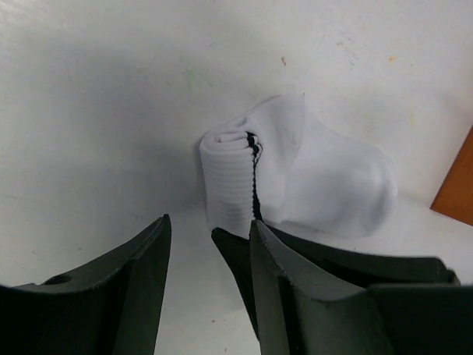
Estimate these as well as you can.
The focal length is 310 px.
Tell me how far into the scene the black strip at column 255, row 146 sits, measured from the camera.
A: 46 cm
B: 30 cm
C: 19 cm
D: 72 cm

C: 19 cm

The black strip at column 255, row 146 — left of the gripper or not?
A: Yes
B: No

B: No

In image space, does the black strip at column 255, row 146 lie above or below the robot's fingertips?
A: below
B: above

B: above

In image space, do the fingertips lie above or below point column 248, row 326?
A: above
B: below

A: above

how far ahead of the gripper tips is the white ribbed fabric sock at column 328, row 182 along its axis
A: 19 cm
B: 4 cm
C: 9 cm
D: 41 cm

C: 9 cm

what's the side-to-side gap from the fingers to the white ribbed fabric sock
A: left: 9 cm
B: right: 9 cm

B: right: 9 cm

